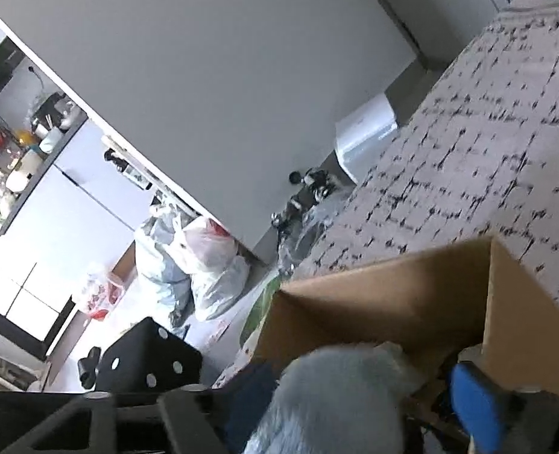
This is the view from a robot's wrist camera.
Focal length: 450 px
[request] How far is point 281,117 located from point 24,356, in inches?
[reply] 99.3 inches
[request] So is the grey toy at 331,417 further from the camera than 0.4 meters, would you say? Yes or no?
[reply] no
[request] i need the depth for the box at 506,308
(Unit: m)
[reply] 0.162 meters
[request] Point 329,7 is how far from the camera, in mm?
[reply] 1353 millimeters
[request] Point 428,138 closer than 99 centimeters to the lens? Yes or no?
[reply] yes
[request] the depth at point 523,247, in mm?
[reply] 275 millimeters
